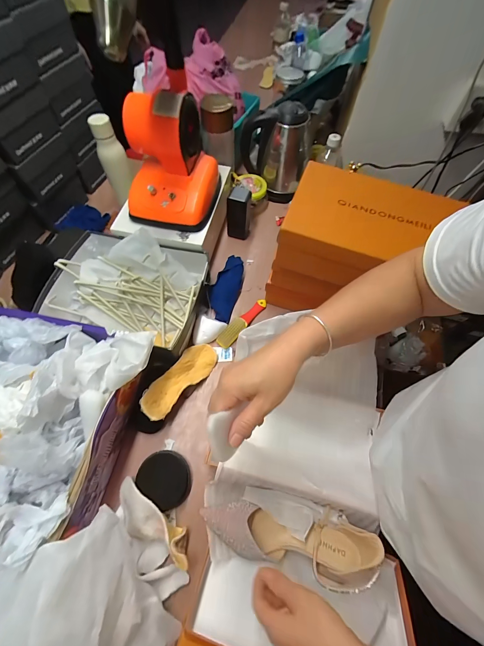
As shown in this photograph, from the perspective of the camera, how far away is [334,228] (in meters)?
0.459

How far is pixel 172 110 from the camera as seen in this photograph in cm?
49.3

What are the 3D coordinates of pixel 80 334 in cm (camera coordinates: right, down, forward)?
(-27.9, 2.0, 46.3)

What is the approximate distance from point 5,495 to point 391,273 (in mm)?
588

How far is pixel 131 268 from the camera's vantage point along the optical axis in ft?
2.116

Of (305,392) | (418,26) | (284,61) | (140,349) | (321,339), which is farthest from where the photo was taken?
(284,61)

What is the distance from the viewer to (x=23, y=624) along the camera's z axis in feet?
0.945

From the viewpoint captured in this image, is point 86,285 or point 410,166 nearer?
point 86,285

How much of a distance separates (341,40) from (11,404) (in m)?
1.466

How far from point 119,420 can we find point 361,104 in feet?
3.186

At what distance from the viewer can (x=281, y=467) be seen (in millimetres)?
449

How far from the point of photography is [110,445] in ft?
1.503

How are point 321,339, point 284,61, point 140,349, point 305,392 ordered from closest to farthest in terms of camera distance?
point 321,339 → point 140,349 → point 305,392 → point 284,61

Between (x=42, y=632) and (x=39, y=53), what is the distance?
38.04 inches

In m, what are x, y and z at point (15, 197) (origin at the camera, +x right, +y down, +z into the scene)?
(-0.544, -0.303, 0.644)

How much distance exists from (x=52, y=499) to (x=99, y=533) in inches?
3.24

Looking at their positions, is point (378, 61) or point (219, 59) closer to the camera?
point (378, 61)

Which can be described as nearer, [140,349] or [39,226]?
[140,349]

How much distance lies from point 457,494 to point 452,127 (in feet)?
2.544

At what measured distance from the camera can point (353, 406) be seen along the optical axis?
1.607ft

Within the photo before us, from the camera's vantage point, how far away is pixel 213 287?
0.673 meters

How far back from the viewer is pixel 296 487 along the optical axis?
0.421 meters

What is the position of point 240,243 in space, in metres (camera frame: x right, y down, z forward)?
(-0.005, -0.228, 0.766)
